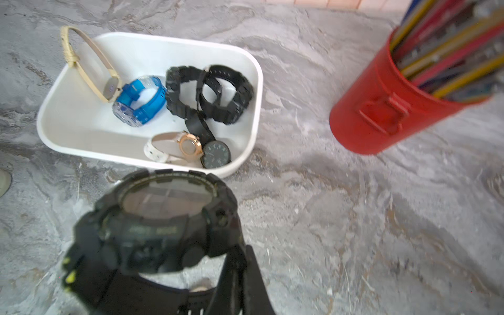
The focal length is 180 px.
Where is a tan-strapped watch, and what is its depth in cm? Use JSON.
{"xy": [111, 92], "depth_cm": 26.3}
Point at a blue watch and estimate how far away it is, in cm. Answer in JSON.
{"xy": [134, 117], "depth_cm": 23.7}
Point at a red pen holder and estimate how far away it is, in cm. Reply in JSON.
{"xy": [384, 109], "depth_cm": 18.3}
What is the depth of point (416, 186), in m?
0.24
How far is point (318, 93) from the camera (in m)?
0.29
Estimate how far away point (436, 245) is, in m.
0.22
